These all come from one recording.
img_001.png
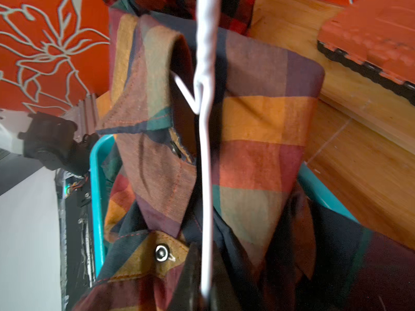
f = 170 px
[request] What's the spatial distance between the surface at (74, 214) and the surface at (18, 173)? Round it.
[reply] about 0.33 m
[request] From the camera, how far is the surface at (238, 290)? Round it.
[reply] about 0.07 m
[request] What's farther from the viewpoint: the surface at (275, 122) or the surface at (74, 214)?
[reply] the surface at (74, 214)
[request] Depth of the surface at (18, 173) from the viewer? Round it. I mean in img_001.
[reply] about 0.53 m
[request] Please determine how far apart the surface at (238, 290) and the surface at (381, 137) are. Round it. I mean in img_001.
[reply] about 0.35 m
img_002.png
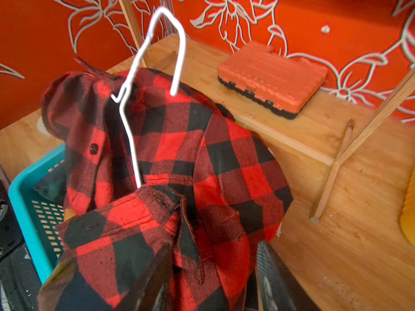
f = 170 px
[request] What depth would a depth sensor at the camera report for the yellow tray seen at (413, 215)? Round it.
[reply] about 0.27 m
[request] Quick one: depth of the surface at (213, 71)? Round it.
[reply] about 0.60 m
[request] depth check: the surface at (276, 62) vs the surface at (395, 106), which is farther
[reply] the surface at (276, 62)
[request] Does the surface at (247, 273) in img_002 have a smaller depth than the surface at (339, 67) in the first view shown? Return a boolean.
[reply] true
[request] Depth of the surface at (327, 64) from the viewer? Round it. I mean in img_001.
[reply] about 0.38 m
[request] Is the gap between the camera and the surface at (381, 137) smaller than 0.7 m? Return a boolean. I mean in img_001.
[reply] true
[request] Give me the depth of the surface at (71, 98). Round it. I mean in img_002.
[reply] about 0.25 m
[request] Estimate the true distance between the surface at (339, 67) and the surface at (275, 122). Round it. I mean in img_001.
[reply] about 0.38 m
